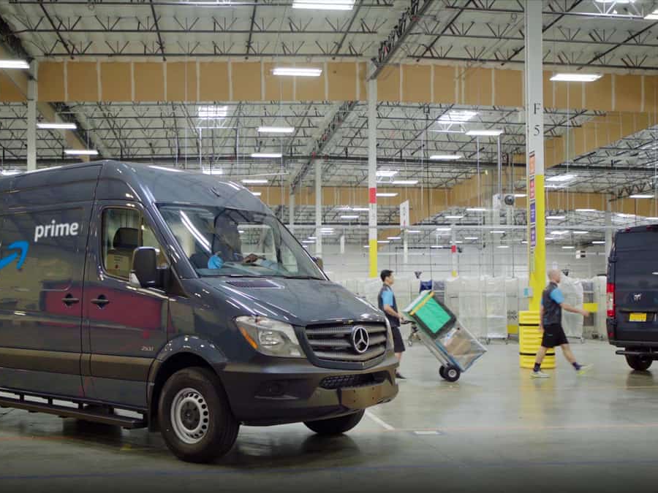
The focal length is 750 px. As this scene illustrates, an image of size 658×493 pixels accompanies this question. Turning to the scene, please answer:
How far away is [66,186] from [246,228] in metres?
1.69

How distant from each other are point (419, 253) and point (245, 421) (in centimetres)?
5344

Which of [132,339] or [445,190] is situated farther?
[445,190]

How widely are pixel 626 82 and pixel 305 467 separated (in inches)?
869

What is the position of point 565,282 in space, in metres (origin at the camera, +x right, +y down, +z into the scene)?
(6.41, 0.97, 20.72)

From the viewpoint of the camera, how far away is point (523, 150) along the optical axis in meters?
34.7

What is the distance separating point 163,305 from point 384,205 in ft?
116

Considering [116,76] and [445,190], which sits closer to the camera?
[116,76]

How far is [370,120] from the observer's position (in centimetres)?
2272

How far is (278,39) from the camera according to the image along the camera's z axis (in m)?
21.9

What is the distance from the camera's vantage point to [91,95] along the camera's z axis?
21774 mm

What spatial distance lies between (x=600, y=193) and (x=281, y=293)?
126 ft

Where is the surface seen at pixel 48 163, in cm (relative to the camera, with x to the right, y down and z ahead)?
(-1246, -367, 3309)

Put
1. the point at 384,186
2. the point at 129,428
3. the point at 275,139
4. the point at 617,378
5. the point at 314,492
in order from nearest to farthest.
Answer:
the point at 314,492 → the point at 129,428 → the point at 617,378 → the point at 275,139 → the point at 384,186

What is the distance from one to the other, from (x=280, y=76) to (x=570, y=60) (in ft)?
30.1

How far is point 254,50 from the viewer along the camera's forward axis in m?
22.7

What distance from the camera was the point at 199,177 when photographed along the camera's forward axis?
6.86 metres

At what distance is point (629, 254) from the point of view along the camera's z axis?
1224 centimetres

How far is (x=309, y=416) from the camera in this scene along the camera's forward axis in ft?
18.2

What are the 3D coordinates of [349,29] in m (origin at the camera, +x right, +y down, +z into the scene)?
(0.56, -6.06, 21.10)

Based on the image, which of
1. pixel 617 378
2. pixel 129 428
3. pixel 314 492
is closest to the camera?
pixel 314 492

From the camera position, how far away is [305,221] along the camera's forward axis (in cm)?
5263

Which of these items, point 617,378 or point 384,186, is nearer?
point 617,378
